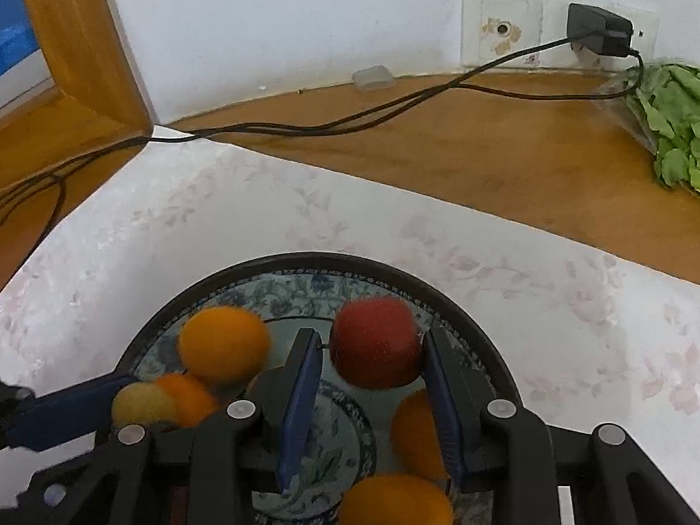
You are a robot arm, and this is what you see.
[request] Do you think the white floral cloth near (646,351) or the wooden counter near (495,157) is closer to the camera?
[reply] the white floral cloth
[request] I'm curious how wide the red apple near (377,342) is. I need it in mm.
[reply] 29 millimeters
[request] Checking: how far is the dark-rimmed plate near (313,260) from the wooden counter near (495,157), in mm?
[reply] 158 millimeters
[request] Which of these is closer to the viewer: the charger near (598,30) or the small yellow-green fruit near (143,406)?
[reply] the small yellow-green fruit
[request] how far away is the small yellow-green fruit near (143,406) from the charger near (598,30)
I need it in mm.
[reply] 400 millimeters
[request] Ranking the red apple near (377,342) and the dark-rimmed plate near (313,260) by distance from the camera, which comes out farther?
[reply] the dark-rimmed plate
